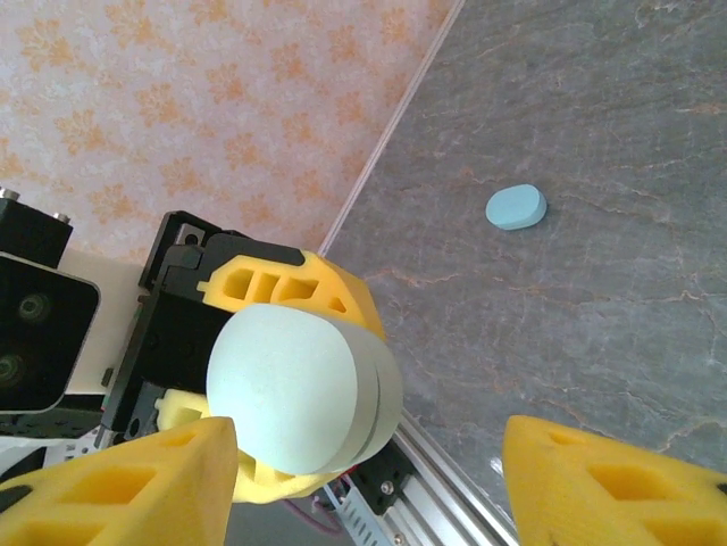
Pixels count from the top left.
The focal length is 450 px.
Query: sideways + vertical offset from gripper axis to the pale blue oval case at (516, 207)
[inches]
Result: 5.9 in to the right / 2.7 in down
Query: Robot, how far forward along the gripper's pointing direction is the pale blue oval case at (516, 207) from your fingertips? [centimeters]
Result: 36.3 cm
